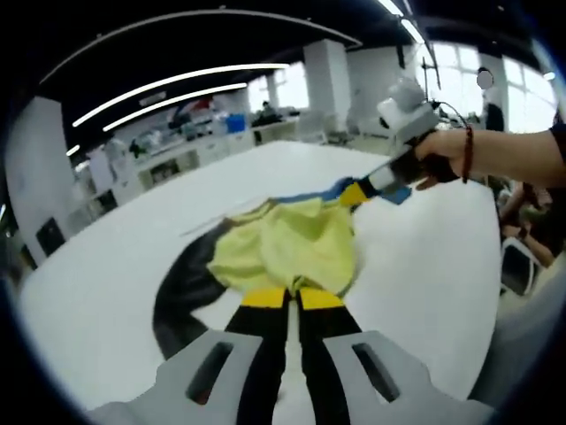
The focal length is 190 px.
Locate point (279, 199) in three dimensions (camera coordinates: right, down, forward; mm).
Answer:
(-25, -19, 460)

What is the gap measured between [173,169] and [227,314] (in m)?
4.72

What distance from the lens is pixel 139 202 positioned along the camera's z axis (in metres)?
0.65

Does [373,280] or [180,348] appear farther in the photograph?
[373,280]

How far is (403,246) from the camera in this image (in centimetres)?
26.5

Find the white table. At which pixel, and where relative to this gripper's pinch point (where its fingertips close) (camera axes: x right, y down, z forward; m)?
(424, 266), offset (0.205, 0.037, 0.094)

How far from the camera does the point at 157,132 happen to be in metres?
4.27

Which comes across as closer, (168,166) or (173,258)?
(173,258)

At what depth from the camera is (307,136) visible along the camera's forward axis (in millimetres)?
2494

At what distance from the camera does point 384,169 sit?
7.78 inches

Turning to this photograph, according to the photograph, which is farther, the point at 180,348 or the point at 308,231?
the point at 308,231

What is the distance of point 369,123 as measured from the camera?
4.08 metres

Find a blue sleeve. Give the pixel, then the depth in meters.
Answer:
(333,192), 0.439 meters

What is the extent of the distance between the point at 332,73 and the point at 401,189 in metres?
4.15

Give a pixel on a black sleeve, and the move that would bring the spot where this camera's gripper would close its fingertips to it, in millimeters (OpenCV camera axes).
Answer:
(182, 284), offset (-162, 68, 113)

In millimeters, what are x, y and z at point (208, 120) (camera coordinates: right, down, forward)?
(-2512, -2660, 4955)

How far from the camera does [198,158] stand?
2.02 m

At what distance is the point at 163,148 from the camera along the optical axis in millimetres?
4186

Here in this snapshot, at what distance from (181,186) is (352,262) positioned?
740 mm

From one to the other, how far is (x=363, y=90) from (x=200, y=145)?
13.672ft
